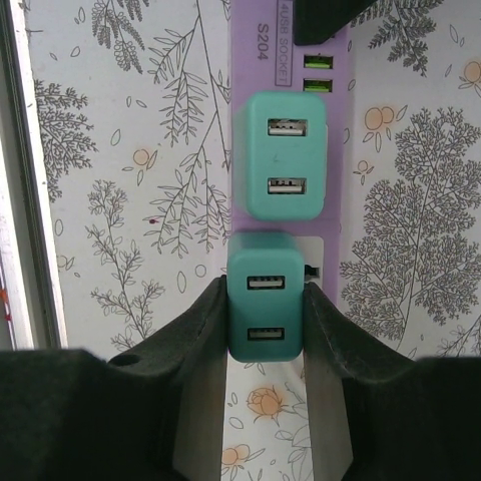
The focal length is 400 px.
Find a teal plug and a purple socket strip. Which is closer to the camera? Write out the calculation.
Teal plug: pixel (264, 311), depth ≈ 13.0 cm
Purple socket strip: pixel (261, 70), depth ≈ 16.1 cm
Depths: 13.0 < 16.1
Answer: teal plug
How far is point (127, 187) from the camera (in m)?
0.190
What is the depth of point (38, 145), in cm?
18.1
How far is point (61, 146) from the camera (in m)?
0.182
